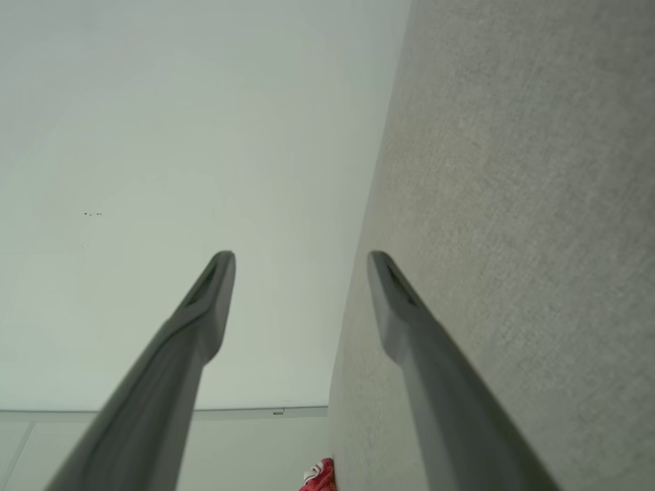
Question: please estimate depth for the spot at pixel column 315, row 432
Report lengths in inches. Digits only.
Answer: 42.9

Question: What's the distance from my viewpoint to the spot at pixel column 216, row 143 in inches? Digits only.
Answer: 23.0

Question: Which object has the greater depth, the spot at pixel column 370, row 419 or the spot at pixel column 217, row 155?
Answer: spot at pixel column 217, row 155

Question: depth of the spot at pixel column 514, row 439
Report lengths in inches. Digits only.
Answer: 2.3

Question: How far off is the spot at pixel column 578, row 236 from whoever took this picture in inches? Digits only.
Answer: 5.7

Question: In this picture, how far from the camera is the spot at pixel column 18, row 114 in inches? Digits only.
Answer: 20.2

